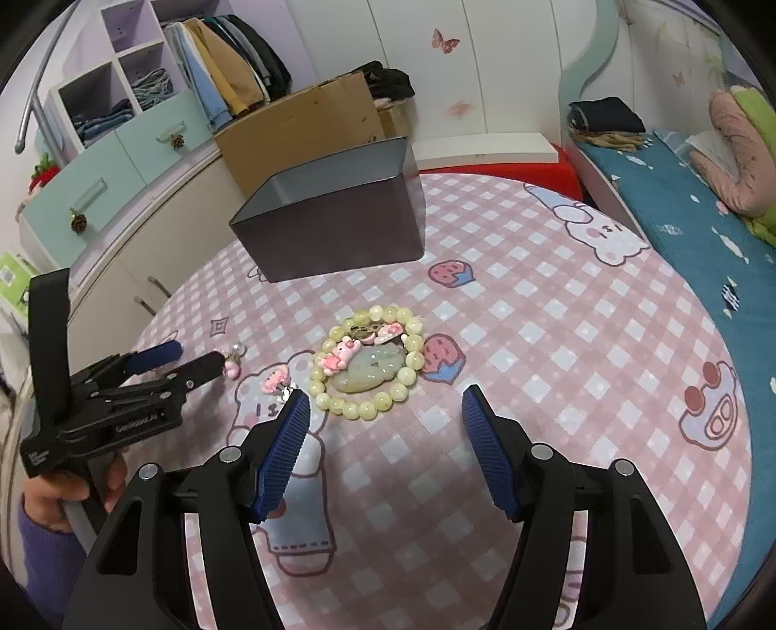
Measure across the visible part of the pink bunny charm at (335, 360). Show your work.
True size ≈ 2.6 cm
Opposite edges: (323, 371), (357, 340)
Apparent size = sqrt((357 - 323)^2 + (371 - 340)^2) = 46 px
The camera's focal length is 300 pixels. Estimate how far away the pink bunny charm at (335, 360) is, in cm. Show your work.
Depth = focal length * true size / apparent size = 300 * 2.6 / 46 = 17.0 cm
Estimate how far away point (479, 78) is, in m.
0.967
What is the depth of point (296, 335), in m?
0.207
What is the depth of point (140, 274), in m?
0.594
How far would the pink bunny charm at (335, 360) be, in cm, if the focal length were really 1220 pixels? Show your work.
Depth = focal length * true size / apparent size = 1220 * 2.6 / 46 = 69.0 cm
